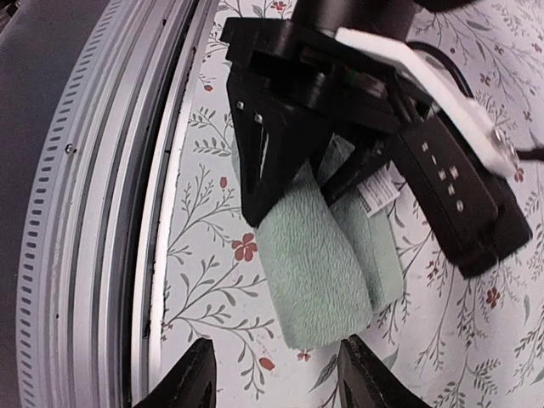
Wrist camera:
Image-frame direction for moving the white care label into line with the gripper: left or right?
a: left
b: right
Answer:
a
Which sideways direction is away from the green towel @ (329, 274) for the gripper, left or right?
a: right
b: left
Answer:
b
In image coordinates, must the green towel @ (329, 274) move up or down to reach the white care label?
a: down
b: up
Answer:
b
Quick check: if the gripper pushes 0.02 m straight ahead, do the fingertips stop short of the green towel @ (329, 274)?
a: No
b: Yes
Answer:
b
